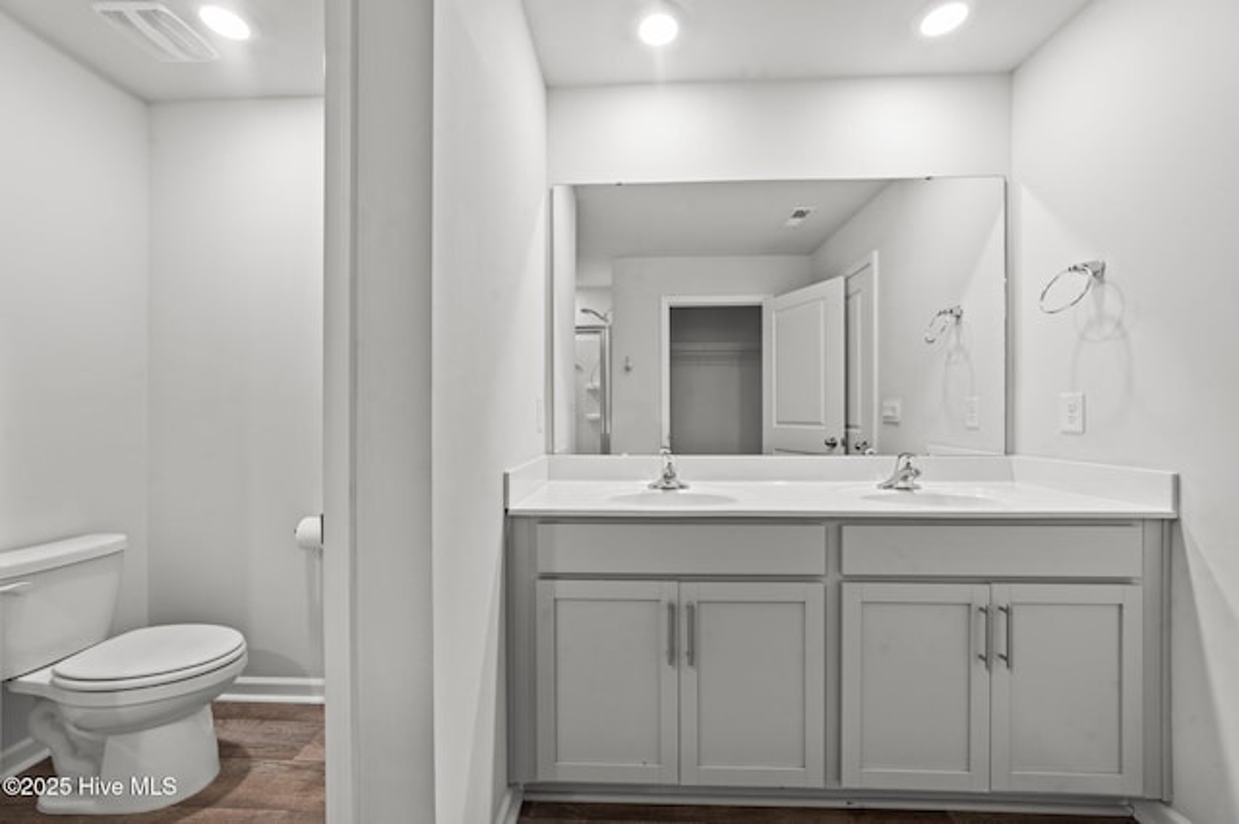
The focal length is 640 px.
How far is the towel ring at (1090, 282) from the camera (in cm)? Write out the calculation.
Edges: (1040, 310), (1102, 260)
Real size ~ 24.0 cm
Size in pixels = sqrt((1102 - 1040)**2 + (310 - 260)**2) = 80 px
Distance from the camera = focal length * real size / size in pixels = 640 * 24.0 / 80 = 192.0 cm
